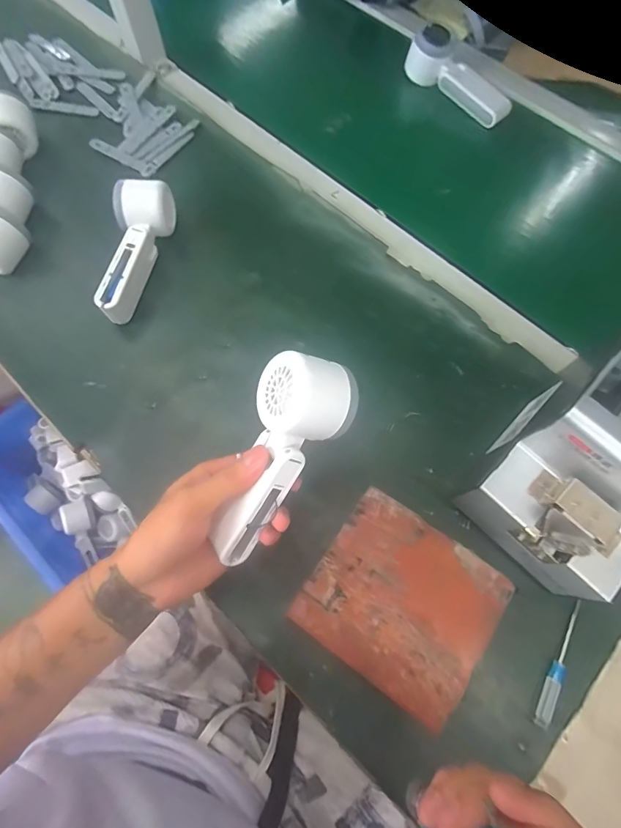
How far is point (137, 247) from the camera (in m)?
0.440
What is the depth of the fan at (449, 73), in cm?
58.7
